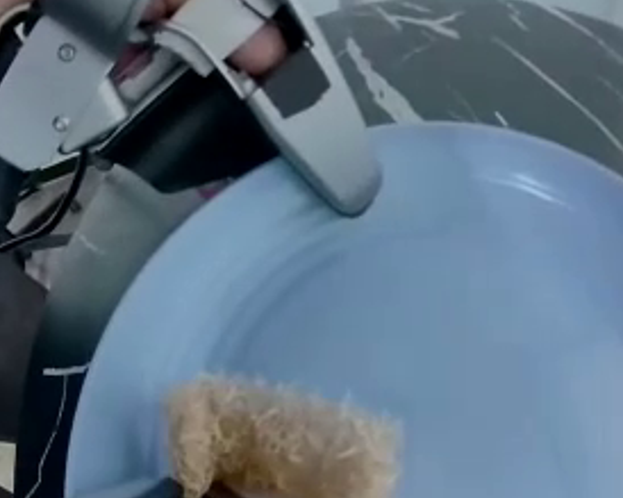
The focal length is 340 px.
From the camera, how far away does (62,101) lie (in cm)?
8.2

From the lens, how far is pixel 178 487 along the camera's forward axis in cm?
8.3

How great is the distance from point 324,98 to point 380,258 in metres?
0.07

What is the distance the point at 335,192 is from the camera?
14.4 cm

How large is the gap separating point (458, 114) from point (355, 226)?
0.13m

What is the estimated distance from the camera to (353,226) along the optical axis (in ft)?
0.52

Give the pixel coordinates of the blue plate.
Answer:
(540, 339)

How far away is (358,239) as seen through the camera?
0.16 m

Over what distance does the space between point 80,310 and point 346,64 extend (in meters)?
0.27

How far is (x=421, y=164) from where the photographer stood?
162 mm

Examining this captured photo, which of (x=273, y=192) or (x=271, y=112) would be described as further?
(x=273, y=192)

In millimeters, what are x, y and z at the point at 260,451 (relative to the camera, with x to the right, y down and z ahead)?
(-14, 65, 99)

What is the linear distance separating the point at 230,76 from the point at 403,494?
15.0cm

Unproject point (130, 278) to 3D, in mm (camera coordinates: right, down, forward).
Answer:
(-90, 13, 156)

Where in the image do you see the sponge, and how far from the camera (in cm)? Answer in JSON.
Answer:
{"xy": [280, 440], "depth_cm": 10.2}

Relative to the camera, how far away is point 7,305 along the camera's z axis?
0.22m

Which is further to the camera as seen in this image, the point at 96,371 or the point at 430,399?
the point at 430,399

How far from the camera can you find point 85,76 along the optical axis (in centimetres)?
8.3

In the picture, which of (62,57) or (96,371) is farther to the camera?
(96,371)
